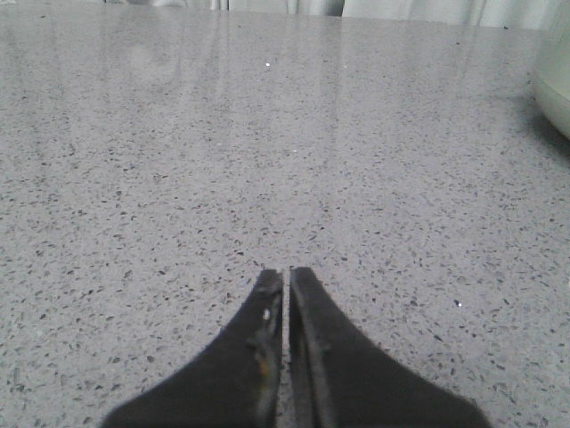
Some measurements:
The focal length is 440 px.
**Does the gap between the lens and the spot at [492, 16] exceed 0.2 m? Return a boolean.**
True

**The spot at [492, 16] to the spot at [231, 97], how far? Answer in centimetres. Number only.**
43.1

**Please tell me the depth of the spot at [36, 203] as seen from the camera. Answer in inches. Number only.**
8.6

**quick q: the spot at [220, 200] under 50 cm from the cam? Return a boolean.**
True

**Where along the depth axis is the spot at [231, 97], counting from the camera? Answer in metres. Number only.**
0.343

